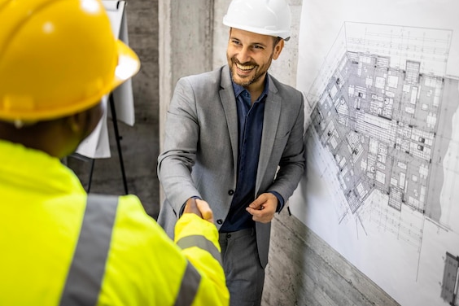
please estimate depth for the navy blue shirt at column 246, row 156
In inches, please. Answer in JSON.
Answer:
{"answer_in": 96.9}
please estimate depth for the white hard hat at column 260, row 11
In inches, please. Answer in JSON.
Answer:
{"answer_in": 92.2}
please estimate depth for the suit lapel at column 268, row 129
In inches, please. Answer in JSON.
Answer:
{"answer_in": 96.1}
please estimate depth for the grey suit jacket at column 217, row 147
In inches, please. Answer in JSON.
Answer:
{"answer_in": 95.3}
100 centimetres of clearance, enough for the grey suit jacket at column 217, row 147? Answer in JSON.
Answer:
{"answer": true}
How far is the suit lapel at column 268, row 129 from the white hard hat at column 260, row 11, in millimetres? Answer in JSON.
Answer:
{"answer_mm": 414}
